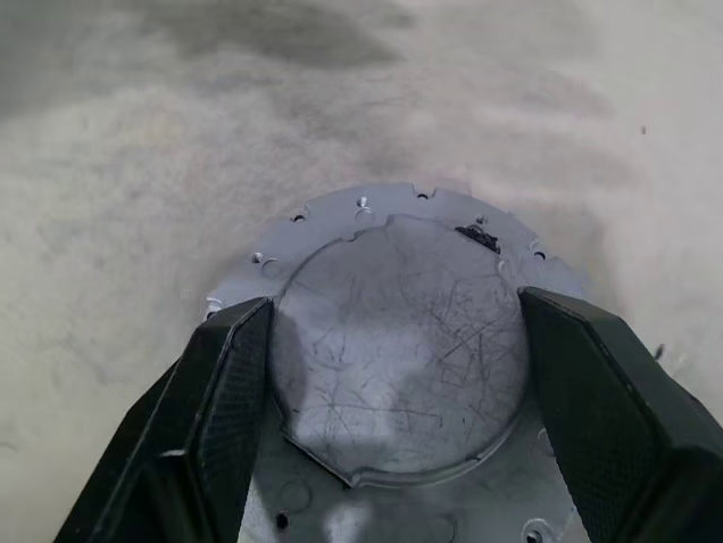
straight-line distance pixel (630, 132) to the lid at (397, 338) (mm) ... 146
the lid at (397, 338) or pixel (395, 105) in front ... lid at (397, 338)
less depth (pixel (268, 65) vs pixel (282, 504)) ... pixel (282, 504)
